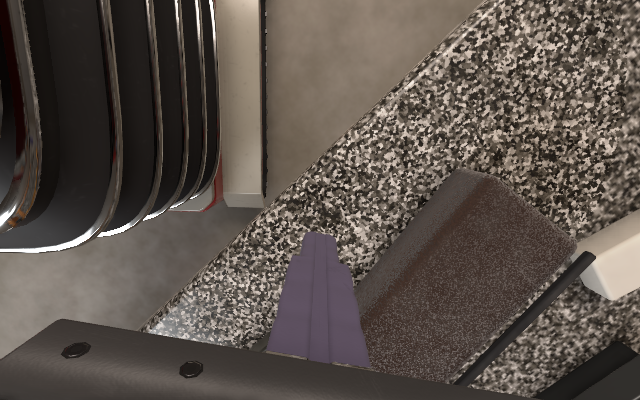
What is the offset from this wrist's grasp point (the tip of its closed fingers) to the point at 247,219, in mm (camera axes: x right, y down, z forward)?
(-229, 28, 752)

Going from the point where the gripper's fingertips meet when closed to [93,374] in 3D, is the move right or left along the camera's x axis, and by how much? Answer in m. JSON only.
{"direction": "left", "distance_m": 0.042}

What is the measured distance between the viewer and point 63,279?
1007 mm

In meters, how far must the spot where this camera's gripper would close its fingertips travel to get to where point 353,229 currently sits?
0.219

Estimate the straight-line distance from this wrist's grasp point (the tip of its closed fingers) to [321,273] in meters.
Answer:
0.062

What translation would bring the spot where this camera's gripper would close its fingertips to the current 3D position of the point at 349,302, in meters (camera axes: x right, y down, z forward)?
(0.014, 0.008, -0.084)

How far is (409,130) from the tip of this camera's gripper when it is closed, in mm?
252

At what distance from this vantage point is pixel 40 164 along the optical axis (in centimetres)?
26.3

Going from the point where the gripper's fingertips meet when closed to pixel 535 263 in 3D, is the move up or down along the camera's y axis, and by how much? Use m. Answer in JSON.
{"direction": "down", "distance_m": 0.036}

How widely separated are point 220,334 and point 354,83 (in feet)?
2.380

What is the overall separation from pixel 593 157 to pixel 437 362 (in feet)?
1.099

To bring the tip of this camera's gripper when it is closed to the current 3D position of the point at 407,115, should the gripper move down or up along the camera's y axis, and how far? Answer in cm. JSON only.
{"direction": "up", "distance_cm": 14.3}

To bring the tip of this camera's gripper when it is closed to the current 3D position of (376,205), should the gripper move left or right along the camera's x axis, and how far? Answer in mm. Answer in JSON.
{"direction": "right", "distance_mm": 79}

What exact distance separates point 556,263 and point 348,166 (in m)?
0.260

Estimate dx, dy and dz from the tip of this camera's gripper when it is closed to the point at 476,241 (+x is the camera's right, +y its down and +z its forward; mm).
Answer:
(172, 11, 121)

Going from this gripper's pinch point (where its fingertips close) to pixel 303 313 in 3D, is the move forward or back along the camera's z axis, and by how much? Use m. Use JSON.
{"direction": "back", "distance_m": 0.097}

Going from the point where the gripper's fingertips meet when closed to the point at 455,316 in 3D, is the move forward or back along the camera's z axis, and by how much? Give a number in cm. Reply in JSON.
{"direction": "forward", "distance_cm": 14.1}

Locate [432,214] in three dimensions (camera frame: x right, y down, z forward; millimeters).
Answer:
(137, 18, 366)

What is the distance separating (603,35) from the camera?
36.5 centimetres

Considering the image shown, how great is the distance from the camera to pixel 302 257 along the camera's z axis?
157 millimetres
